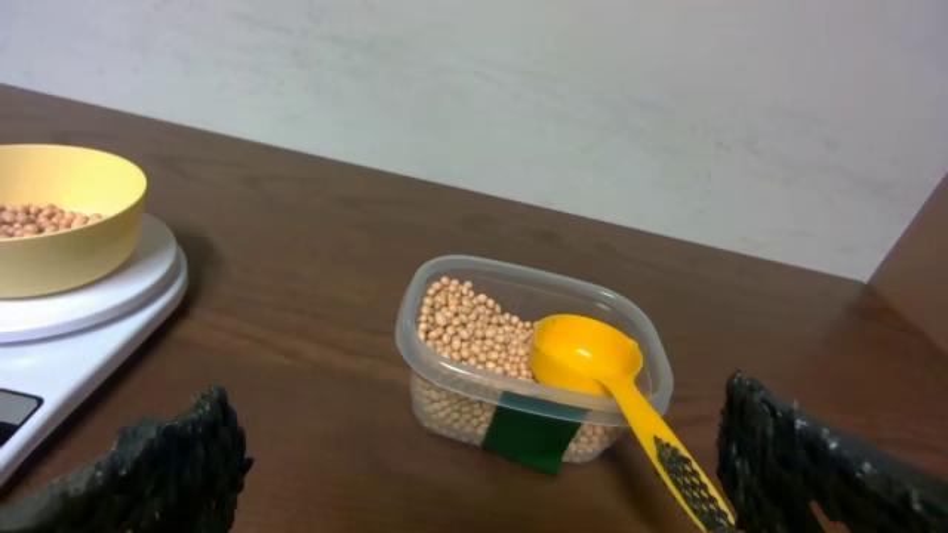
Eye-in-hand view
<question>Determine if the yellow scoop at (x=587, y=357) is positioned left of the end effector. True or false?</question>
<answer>False.</answer>
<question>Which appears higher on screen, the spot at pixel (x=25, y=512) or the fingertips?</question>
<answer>The fingertips are higher in the 2D image.</answer>
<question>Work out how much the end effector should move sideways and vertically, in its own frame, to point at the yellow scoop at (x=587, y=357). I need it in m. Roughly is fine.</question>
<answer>Move 0.07 m right and 0.10 m down.</answer>
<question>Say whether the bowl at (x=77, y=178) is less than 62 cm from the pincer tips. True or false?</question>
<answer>True.</answer>
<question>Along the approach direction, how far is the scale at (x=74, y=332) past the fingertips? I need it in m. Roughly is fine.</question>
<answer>Something like 0.15 m.</answer>
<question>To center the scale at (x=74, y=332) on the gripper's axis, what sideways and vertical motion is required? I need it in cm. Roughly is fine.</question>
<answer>The gripper should go 22 cm left and 7 cm down.</answer>
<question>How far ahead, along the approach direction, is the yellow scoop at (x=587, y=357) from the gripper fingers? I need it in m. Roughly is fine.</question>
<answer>The yellow scoop at (x=587, y=357) is 0.17 m ahead.</answer>
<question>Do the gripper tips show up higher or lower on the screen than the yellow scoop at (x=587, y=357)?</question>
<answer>In the camera image, the gripper tips appear lower than the yellow scoop at (x=587, y=357).</answer>
